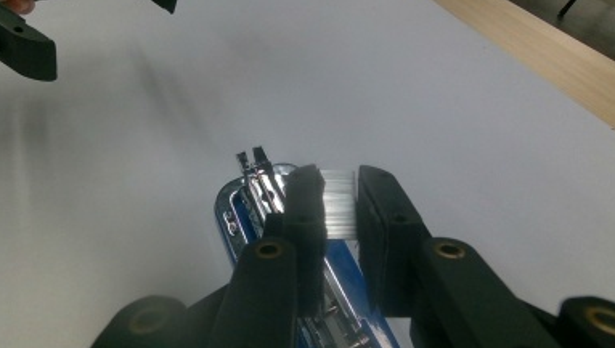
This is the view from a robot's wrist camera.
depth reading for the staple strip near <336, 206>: 9.7 cm
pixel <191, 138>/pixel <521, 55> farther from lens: pixel <521, 55>
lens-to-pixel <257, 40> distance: 31.4 cm
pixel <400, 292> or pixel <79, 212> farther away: pixel <79, 212>
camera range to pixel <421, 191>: 21.0 cm
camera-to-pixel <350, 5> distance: 34.4 cm
